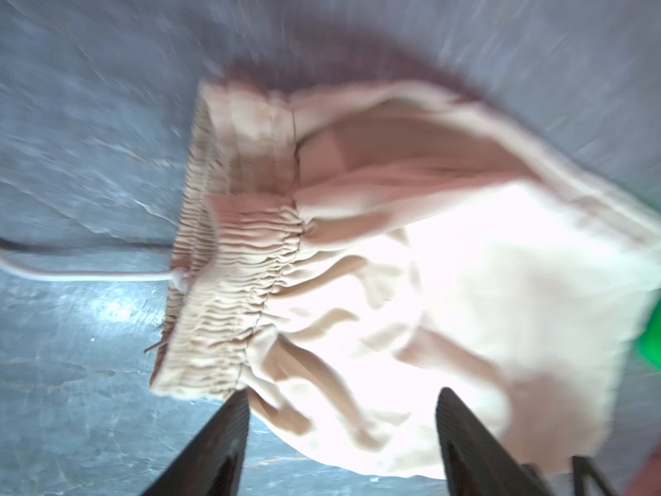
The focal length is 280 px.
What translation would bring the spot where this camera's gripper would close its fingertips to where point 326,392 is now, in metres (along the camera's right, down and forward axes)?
(-0.006, 0.040, 0.093)

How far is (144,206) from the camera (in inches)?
6.30

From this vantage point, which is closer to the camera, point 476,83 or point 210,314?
point 210,314

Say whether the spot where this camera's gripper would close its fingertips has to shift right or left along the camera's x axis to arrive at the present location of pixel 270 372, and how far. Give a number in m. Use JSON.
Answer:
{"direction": "left", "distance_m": 0.039}

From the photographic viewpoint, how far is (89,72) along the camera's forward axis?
0.138 metres

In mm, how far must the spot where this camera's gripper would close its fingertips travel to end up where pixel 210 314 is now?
79

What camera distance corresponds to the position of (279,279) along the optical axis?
14.3 cm

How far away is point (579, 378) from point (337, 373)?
36.7cm

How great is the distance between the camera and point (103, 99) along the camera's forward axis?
0.143m

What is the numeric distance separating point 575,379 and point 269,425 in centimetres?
39.8

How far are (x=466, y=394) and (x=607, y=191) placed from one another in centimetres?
24.0

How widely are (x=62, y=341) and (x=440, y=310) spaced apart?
256mm

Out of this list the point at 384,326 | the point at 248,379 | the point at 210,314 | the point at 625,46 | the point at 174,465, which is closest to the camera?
the point at 174,465

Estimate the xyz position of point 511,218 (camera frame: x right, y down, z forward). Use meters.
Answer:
(0.151, -0.023, 0.226)

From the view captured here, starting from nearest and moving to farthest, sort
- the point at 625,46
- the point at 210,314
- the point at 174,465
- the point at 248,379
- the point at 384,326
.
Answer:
the point at 174,465 < the point at 210,314 < the point at 248,379 < the point at 384,326 < the point at 625,46

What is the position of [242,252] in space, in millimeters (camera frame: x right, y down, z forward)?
(-39, 2, 127)

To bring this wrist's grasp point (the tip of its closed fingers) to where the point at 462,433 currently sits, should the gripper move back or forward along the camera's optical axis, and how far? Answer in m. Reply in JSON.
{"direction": "back", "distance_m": 0.021}

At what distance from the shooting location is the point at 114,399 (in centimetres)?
18.5

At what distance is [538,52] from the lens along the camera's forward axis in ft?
0.675

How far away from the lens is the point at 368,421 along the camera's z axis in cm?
21.5

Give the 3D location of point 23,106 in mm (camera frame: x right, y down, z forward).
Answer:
(-142, -61, 135)

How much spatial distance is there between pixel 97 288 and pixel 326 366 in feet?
0.463

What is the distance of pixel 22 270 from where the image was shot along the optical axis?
15.2cm

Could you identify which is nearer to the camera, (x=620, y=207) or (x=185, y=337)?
(x=185, y=337)

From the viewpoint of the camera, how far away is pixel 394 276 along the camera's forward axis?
17.4 centimetres

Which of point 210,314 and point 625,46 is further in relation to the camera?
point 625,46

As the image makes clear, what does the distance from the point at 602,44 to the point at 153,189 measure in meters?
0.356
